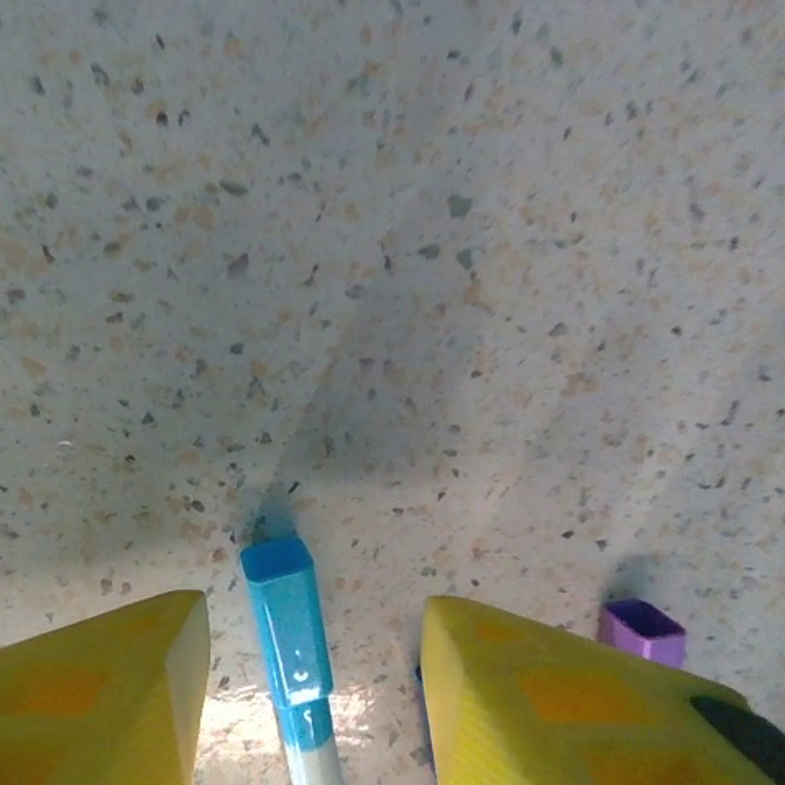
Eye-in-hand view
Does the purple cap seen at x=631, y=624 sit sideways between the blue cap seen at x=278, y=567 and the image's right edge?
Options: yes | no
yes
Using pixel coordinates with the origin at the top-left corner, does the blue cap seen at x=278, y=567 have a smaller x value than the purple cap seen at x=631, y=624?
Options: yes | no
yes
